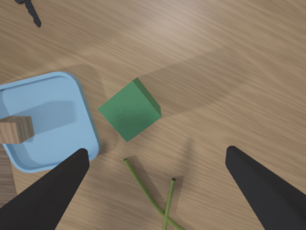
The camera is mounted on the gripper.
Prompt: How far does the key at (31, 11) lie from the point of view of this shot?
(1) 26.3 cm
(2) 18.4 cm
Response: 2

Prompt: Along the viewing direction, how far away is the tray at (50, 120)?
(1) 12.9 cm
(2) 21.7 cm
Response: 2

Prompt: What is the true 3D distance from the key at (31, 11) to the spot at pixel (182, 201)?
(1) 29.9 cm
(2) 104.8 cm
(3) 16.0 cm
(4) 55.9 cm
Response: 1

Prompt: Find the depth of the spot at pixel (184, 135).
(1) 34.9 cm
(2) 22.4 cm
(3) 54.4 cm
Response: 2

